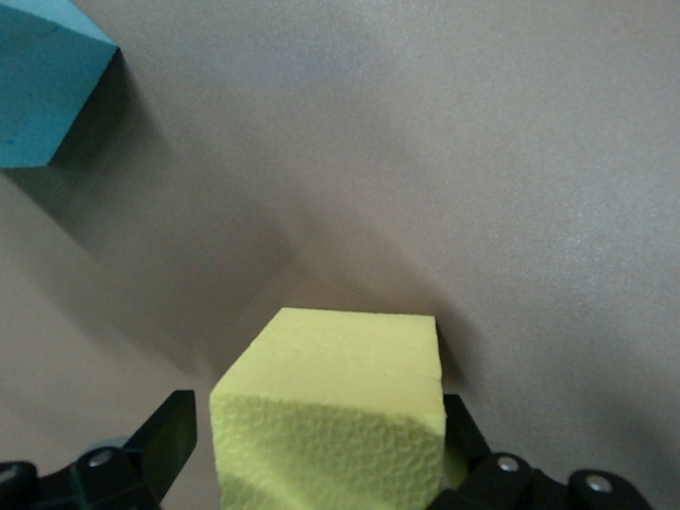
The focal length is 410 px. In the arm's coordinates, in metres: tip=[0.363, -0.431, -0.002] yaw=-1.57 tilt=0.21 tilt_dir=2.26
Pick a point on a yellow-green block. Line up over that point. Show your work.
Yellow-green block: at (326, 413)
Going straight down, the gripper lands at: (321, 404)
Offset right in the image ~ 0.017 m
Offset up in the image ~ 0.039 m (measured in the arm's xy plane; from this camera angle, the point appears below the landing spot)
Image right, in the arm's axes = (cos(yaw), sin(yaw)) = (cos(-1.57), sin(-1.57)) = (0.001, -1.000)
Image up, in the arm's axes = (-sin(yaw), cos(yaw)) = (1.000, 0.001)
Move = offset right * image right + offset up * image up = 0.017 * (0.001, -1.000) + 0.039 * (1.000, 0.001) = (0.039, -0.017) m
Target = tip + move = (0.363, -0.431) + (0.039, -0.017) = (0.402, -0.448) m
Length of the move = sqrt(0.039**2 + (-0.017)**2) = 0.043 m
Lined up before moving (within 0.02 m)? 0.043 >= 0.02, so no
